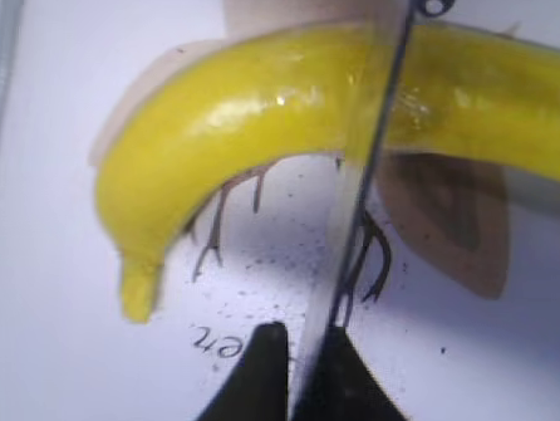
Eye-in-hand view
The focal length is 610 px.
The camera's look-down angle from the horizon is 75 degrees.
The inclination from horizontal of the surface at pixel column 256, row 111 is 6 degrees.
